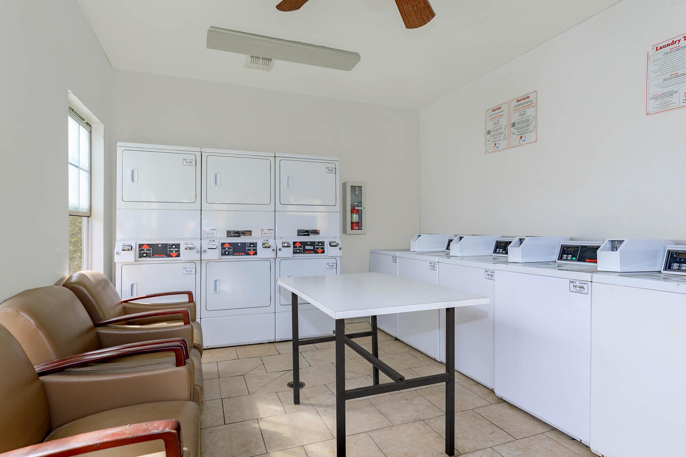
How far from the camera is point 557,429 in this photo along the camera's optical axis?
7.57 ft

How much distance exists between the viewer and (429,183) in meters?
5.11

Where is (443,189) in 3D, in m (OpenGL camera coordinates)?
(1.29, 0.50, -4.81)

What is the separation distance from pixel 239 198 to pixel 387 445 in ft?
9.24

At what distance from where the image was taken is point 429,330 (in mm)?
3617

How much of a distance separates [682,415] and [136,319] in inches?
125

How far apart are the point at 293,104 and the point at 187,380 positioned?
381 centimetres

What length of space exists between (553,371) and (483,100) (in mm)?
2931

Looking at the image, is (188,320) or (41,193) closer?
(41,193)

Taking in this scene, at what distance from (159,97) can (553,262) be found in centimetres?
422

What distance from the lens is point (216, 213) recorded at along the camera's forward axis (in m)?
3.99

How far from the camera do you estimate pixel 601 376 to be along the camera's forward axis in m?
1.98

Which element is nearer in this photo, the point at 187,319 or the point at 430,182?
the point at 187,319

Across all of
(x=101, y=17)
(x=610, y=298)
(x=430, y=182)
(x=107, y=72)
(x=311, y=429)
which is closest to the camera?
(x=610, y=298)

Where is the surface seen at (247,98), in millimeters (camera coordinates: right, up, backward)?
(-1133, 1548, -4580)

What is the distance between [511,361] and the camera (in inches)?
102

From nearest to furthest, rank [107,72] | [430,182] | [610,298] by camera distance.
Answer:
[610,298] < [107,72] < [430,182]

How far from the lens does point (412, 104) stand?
5212 millimetres

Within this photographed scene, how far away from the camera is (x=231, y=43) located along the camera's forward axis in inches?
136

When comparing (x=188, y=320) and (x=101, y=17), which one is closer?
(x=188, y=320)

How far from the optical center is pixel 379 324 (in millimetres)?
4714

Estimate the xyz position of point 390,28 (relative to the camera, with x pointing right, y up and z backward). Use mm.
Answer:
(407, 1700, -3248)

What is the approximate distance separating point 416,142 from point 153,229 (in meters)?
3.53
